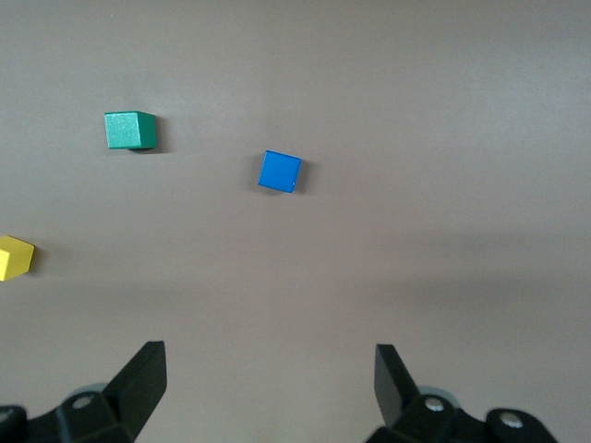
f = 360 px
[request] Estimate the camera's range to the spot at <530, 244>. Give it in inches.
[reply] 21.4in
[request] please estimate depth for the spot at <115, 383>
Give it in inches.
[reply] 4.6in
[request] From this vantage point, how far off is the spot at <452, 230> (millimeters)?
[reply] 545mm
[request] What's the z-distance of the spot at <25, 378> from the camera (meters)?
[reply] 0.630m
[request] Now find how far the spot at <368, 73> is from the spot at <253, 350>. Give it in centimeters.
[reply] 47.2cm
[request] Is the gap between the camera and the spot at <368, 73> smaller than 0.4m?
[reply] No
